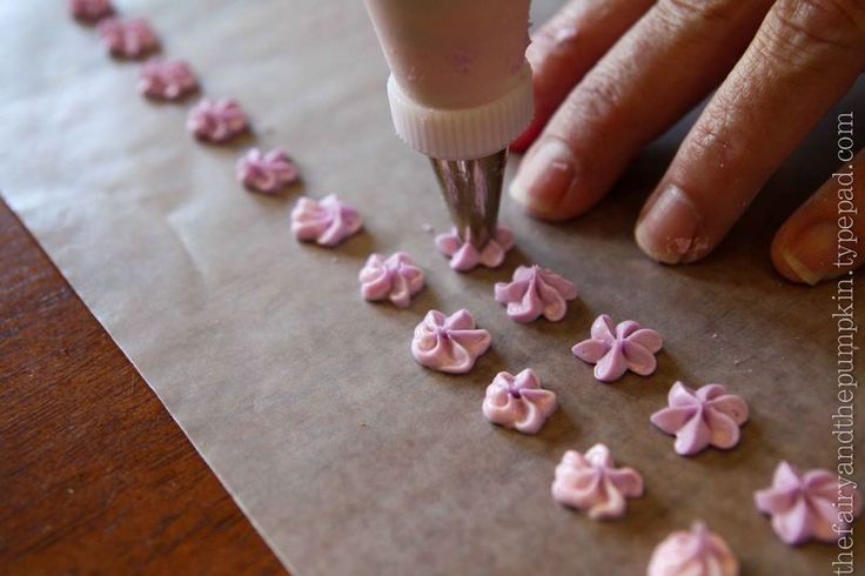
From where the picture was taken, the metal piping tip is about 268 mm away.
